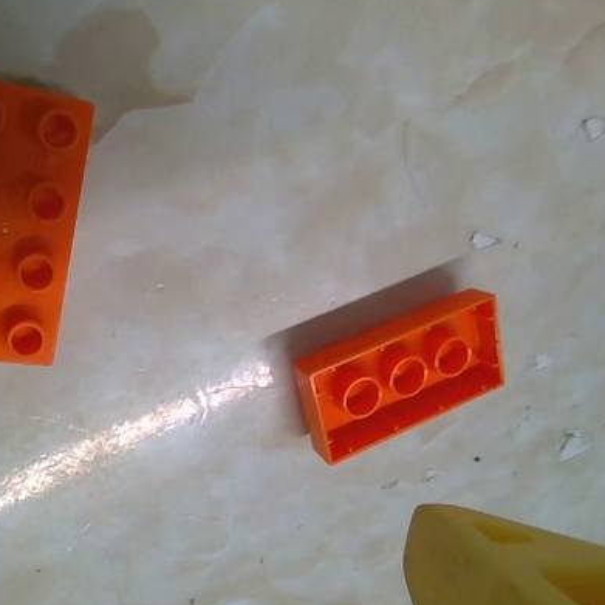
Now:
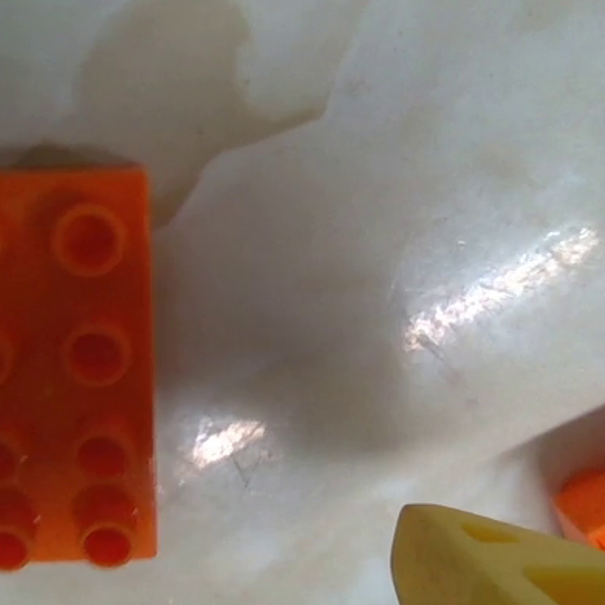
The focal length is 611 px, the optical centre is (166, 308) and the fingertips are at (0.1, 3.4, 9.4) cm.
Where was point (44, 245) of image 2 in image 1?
[31, 127]
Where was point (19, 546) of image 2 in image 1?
out of view
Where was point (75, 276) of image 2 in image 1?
[48, 148]
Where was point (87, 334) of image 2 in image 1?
[47, 188]
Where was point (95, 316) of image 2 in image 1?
[53, 178]
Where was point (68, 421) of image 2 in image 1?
[20, 247]
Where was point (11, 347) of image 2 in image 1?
out of view
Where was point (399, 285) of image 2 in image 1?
[221, 213]
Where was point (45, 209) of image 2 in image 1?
[35, 107]
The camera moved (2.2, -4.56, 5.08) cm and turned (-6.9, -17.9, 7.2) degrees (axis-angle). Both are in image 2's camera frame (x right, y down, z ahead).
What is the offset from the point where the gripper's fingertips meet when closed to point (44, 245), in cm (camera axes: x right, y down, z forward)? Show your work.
Same point in image 1: (31, 127)
Lens distortion: small
With the camera's turn undone = (31, 127) rotated by (6.9, 17.9, -7.2) degrees = (196, 56)
Shift in y = 56 - 245 = -189 px
Pixels from centre = 56 - 308 = -252 px
Depth = (focal length * move down - pixels from centre * move ahead) / shift = (611 * (-4.56) - (-252) * 5.08) / (-189) = (-2786.16 - (-1280.16)) / (-189) = -1506 / (-189) = 8.0 cm
Right of the camera = (x - centre x) * depth / focal length = (44 - 166) * 8.0 / 611 = -1.6 cm
Down from the camera = (y - centre y) * depth / focal length = (245 - 308) * 8.0 / 611 = -0.8 cm
Offset = (right, down, depth) - fingertips = (-1.6, -0.8, 8.0) - (0.1, 3.4, 9.4) = (-1.7, -4.2, -1.4) cm
Between the fingers? no
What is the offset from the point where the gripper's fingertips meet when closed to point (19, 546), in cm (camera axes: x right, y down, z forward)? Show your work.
Same point in image 1: out of view, so can't triangulate
Depth by eye ≈ 9.6 cm
Right of the camera = (x - centre x) * depth / focal length = (19 - 166) * 9.6 / 611 = -2.3 cm
Down from the camera = (y - centre y) * depth / focal length = (546 - 308) * 9.6 / 611 = 3.7 cm
Offset = (right, down, depth) - fingertips = (-2.3, 3.7, 9.6) - (0.1, 3.4, 9.4) = (-2.4, 0.3, 0.2) cm
Between the fingers? maybe
